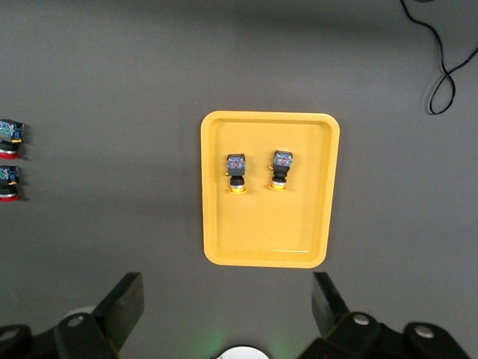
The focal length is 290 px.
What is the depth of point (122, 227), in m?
0.66
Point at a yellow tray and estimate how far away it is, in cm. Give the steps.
Location: (261, 227)
Opposite edges: (266, 266), (270, 112)
Size in the image = √((270 − 266)² + (266 − 112)²) = 154 px
True size ≈ 33.2 cm
Distance = focal length × true size / size in the image = 290 × 33.2 / 154 = 62.5 cm
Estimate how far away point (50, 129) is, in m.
0.60
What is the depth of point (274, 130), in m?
0.58
